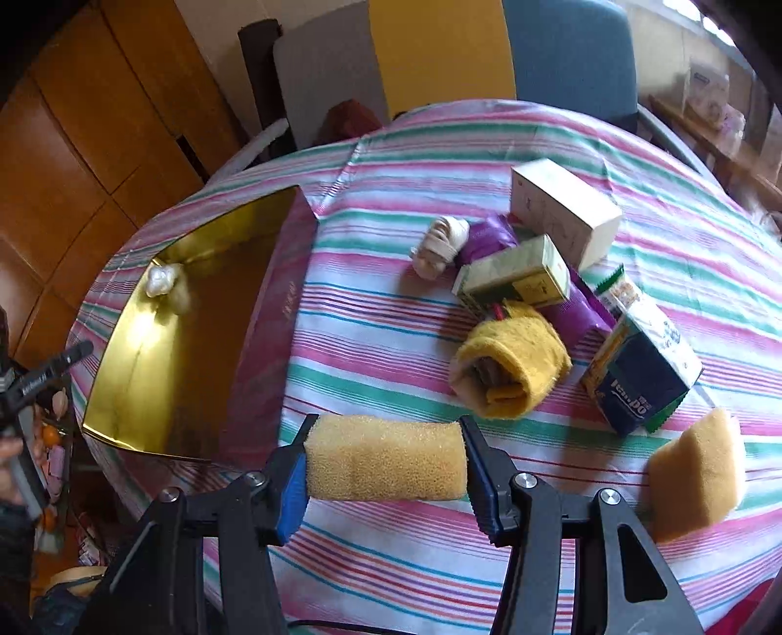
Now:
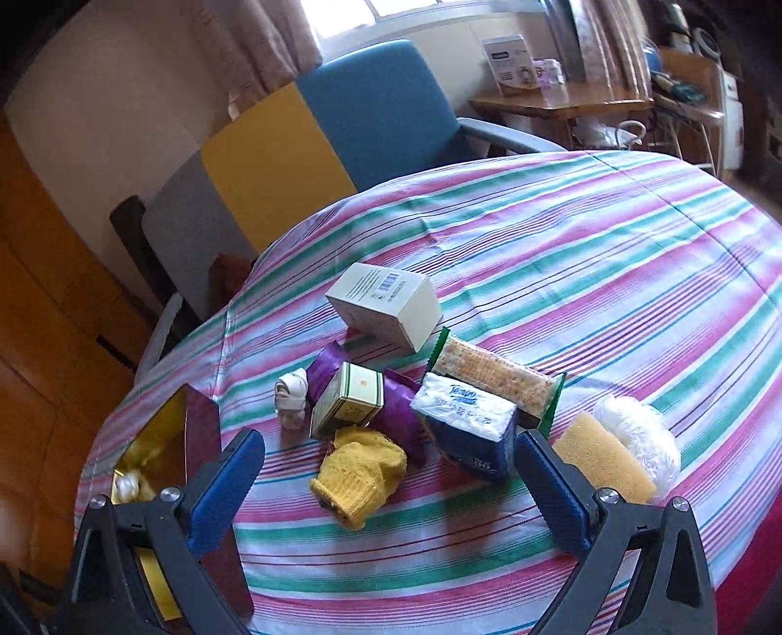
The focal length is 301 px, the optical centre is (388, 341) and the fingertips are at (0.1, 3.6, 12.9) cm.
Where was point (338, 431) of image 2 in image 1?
[508, 300]
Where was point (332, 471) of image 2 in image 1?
[516, 338]
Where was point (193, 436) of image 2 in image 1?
[285, 238]
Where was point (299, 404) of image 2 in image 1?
[449, 255]
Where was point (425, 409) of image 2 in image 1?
[640, 324]
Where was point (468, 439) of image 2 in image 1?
[662, 374]
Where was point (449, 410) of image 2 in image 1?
[660, 337]
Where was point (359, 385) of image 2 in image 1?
[556, 266]
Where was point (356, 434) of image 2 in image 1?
[535, 313]
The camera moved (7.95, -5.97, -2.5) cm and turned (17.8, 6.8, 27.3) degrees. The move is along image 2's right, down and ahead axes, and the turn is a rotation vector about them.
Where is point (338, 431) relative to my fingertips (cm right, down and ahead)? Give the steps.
Match in image 1: (508, 300)
Lens distortion: small
Corrected for the turn = (508, 300) rotated by (-17.8, -6.8, -27.3) degrees = (459, 351)
Shift in x = 459 − 338 = 121 px
Pixels from centre = 459 − 388 = 71 px
Depth = (focal length × move right − pixels from centre × move ahead) ÷ shift = (301 × 7.95 − 71 × (-2.5)) ÷ 121 = (2392.95 − (-177.5)) ÷ 121 = 2570.45 ÷ 121 = 21.2 cm
Right of the camera ≈ -3.7 cm
Down from the camera ≈ 6.6 cm
From the fingertips = (right, down, depth) − fingertips = (-3.7, 6.6, 21.2) − (0.1, 3.6, 12.9) = (-3.8, 3.0, 8.3) cm
Is that point where the fingertips would close? no
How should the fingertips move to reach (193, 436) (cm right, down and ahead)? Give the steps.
Match in image 1: (285, 238)
Lens distortion: too large to triangulate
Estimated depth ≈ 25.5 cm
Right of the camera ≈ -20.5 cm
Down from the camera ≈ 10.0 cm
From the fingertips = (right, down, depth) − fingertips = (-20.5, 10.0, 25.5) − (0.1, 3.6, 12.9) = (-20.6, 6.4, 12.6) cm
Is that point where the fingertips would close? no
